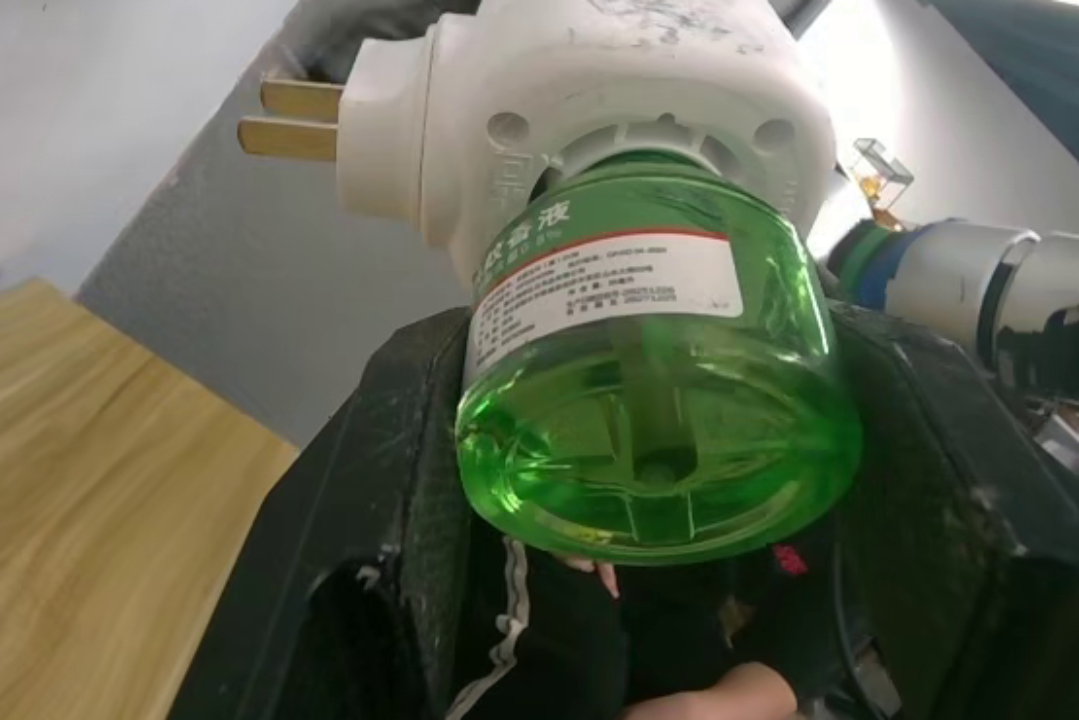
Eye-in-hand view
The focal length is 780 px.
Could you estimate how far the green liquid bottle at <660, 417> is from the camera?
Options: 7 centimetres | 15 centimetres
7 centimetres
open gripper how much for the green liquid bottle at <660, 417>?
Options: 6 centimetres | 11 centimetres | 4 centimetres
4 centimetres
